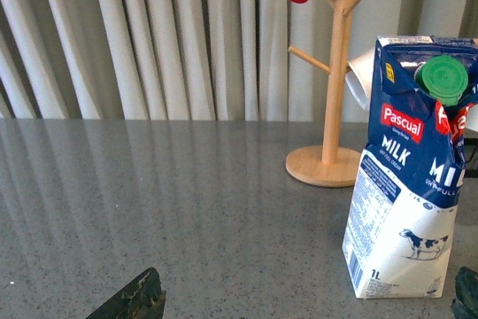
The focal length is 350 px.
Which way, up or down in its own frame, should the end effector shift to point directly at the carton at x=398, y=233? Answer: down
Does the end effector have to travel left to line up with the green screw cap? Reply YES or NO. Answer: NO
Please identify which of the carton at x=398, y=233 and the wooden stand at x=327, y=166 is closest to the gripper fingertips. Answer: the carton
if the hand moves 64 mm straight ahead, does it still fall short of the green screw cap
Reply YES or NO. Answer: YES
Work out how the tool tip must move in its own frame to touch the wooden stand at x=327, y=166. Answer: right: 75 mm, down: 144 mm, forward: 384 mm
